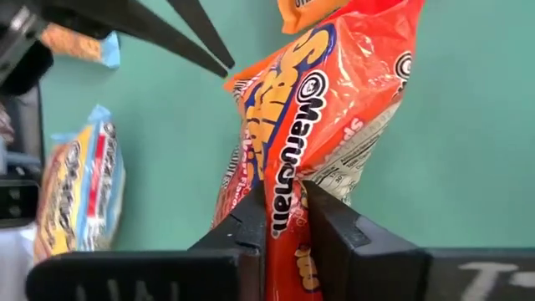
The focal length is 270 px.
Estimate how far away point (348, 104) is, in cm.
8.9
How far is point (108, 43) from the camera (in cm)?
27.7
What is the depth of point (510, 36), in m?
0.13
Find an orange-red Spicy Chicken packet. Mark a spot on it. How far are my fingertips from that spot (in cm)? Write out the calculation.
Where the fingertips would meet: pixel (293, 197), depth ≈ 10.9 cm
Orange-red Spicy Chicken packet: pixel (318, 94), depth ≈ 9.1 cm
Ahead = object depth − fingertip depth = 9.1 − 10.9 = -1.8 cm
Right of the fingertips ≈ 0.7 cm
Down from the fingertips ≈ -3.7 cm
Distance = √(ahead² + right² + down²) = √((-1.8)² + 0.7² + (-3.7)²) = 4.2 cm
